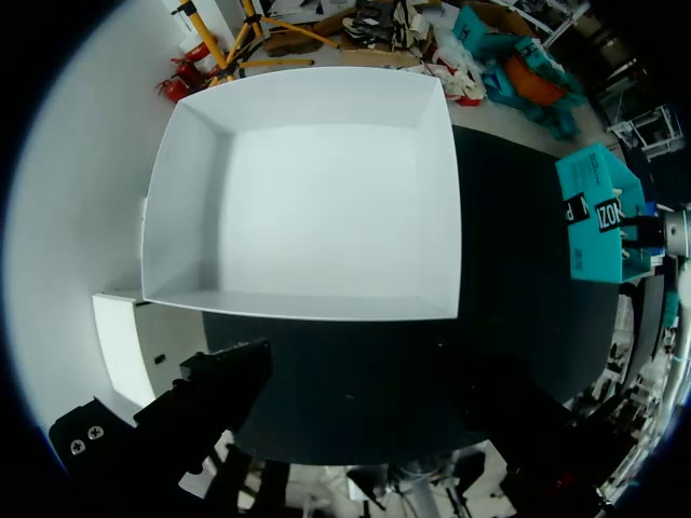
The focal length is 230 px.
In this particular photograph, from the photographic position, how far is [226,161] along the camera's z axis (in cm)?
33.8

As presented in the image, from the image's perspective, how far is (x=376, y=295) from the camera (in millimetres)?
345

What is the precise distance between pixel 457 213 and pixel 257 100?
0.321 meters

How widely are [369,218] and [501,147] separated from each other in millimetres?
324

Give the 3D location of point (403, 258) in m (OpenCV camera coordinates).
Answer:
(0.078, -0.010, 0.345)

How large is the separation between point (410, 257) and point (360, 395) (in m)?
0.248

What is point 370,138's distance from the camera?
33.9 cm

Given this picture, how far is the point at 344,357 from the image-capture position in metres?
0.345

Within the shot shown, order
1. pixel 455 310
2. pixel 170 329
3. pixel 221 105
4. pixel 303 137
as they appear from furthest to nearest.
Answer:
pixel 170 329 → pixel 303 137 → pixel 221 105 → pixel 455 310

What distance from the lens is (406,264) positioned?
0.346 m

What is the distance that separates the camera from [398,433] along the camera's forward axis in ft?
1.144

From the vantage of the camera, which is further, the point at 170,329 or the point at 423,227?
the point at 170,329

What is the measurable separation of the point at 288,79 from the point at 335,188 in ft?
0.608

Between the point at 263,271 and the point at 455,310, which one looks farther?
the point at 263,271

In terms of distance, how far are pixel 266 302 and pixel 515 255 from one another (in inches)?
16.79

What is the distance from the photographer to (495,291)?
13.68 inches

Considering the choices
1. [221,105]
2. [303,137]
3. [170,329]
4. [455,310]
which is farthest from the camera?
[170,329]

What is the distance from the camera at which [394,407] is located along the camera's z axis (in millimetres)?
347

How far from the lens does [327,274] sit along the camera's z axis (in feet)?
1.128

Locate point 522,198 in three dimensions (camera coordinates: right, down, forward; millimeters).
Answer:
(337, -133, 346)

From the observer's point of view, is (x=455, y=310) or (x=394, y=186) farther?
(x=394, y=186)

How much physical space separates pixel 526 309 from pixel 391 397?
31.1 cm

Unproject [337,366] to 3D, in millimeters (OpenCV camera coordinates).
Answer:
(-24, 164, 345)
